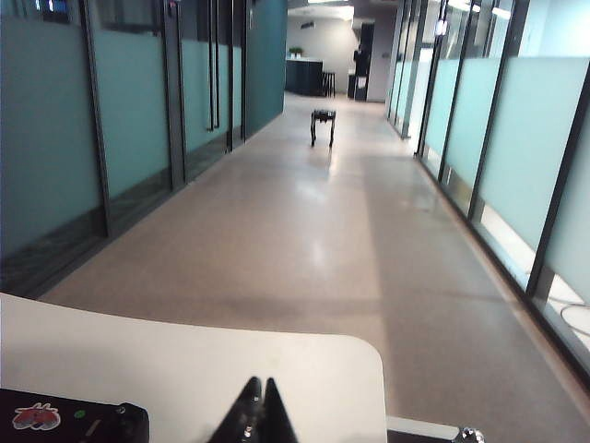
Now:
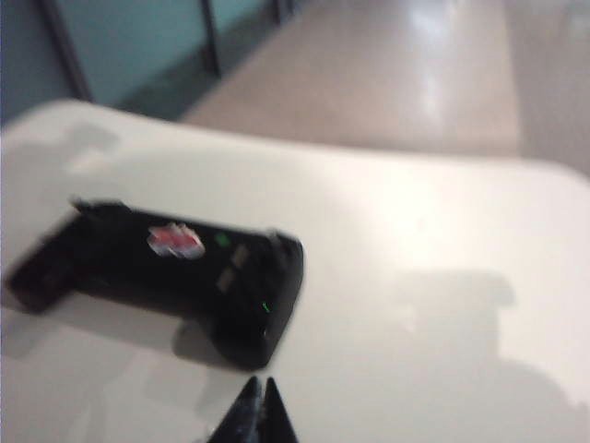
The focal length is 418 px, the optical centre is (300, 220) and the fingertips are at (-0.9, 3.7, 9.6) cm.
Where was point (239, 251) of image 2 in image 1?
[94, 426]
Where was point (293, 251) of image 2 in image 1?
[139, 421]
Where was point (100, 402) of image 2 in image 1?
out of view
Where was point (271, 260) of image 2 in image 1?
[119, 431]
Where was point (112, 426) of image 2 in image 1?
out of view
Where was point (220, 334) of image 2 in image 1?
out of view
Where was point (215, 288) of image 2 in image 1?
out of view
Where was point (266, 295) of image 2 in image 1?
out of view
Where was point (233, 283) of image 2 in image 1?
out of view
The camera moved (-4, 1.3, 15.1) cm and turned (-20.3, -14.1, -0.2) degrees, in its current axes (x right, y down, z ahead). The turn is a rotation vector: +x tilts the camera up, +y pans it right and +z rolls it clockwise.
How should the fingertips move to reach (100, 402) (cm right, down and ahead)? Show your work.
In image 1: out of view, so can't triangulate
Depth by eye: about 27.8 cm
Right of the camera = (x - centre x) * depth / focal length = (100 - 300) * 27.8 / 418 = -13.3 cm
Down from the camera = (y - centre y) * depth / focal length = (402 - 220) * 27.8 / 418 = 12.1 cm
From the fingertips = (right, down, depth) - fingertips = (-13.3, 12.1, 27.8) - (-0.9, 3.7, 9.6) = (-12.4, 8.4, 18.2) cm
Between the fingers? no
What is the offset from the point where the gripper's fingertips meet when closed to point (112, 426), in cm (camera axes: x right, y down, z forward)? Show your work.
In image 1: out of view, so can't triangulate
Depth by eye: about 26.6 cm
Right of the camera: about -11.8 cm
Down from the camera: about 13.0 cm
From the fingertips = (right, down, depth) - fingertips = (-11.8, 13.0, 26.6) - (-0.9, 3.7, 9.6) = (-10.9, 9.3, 17.0) cm
Between the fingers? no
